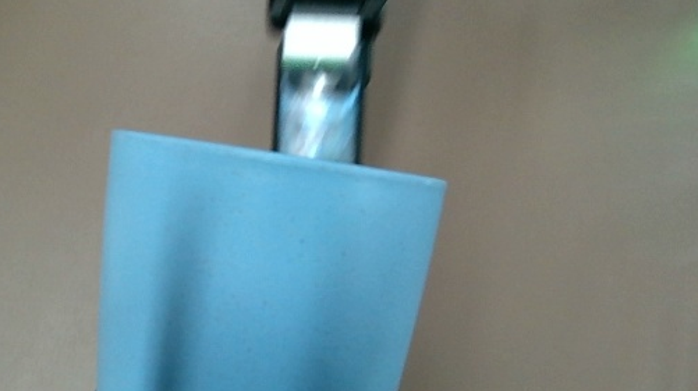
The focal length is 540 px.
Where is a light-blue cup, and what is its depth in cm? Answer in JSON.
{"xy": [264, 277], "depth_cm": 10.8}
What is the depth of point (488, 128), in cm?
56.4
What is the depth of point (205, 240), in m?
0.107
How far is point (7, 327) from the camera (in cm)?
44.9
